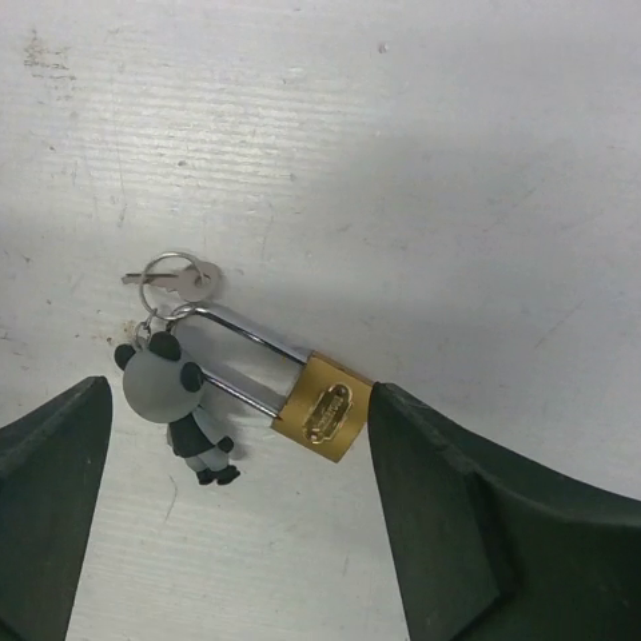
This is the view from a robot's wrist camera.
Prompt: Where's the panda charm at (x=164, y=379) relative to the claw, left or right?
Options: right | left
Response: left

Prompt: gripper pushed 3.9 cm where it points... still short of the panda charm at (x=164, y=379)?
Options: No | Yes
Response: No

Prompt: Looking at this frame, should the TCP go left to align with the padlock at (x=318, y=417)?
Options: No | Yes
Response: No

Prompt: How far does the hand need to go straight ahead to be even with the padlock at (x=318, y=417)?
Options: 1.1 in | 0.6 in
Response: 0.6 in

